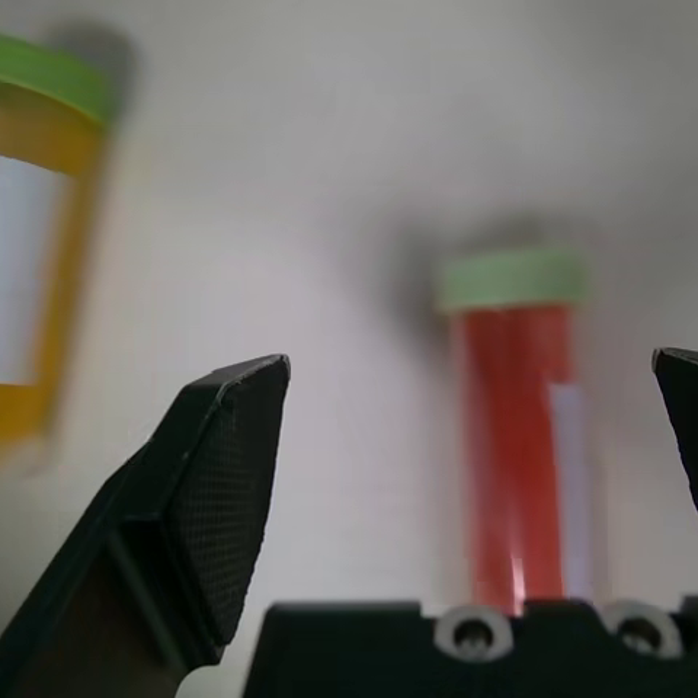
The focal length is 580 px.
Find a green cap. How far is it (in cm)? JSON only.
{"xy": [528, 277], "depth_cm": 12.4}
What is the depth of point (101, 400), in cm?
15.5
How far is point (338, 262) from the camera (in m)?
0.149
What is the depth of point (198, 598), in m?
0.066
